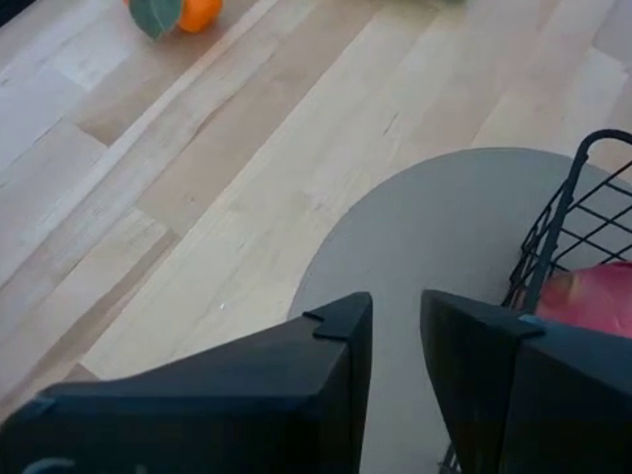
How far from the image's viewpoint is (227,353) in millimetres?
61

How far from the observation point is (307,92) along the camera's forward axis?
0.364 meters

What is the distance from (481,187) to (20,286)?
346mm

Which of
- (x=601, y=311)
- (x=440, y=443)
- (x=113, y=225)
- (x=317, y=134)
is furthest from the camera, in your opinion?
(x=317, y=134)

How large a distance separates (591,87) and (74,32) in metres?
0.461

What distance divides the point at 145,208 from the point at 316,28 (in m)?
0.218

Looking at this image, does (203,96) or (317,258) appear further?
(203,96)

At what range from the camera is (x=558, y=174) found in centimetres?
34.7

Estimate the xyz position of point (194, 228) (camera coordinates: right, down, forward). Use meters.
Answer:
(-0.089, -0.006, 0.322)

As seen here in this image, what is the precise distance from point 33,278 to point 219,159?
0.497ft

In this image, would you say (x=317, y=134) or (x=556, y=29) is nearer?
(x=317, y=134)

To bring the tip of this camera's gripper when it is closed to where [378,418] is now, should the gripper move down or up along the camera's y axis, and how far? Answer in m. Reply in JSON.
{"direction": "down", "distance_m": 0.101}

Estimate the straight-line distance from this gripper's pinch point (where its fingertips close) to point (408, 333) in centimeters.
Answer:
20.3

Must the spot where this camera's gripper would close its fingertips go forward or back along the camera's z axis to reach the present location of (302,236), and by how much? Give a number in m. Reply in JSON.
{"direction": "forward", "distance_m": 0.215}

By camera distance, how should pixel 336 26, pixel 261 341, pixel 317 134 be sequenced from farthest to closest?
1. pixel 336 26
2. pixel 317 134
3. pixel 261 341

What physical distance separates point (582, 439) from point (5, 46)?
46.3cm

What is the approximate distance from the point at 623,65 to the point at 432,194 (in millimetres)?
249

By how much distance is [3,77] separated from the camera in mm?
358

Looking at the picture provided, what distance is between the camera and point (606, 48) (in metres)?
0.394

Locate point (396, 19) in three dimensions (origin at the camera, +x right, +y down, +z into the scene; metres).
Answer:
(0.076, -0.204, 0.394)

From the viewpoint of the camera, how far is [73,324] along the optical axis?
0.298 meters

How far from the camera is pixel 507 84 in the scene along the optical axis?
14.74 inches

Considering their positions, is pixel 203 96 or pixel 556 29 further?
pixel 556 29

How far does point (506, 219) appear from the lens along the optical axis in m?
0.332

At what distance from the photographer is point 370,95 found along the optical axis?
1.199 ft

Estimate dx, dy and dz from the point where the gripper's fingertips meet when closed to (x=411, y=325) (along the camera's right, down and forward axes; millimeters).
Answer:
(49, 44, 194)

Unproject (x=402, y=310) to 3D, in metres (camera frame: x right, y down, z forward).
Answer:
(0.063, 0.053, 0.305)
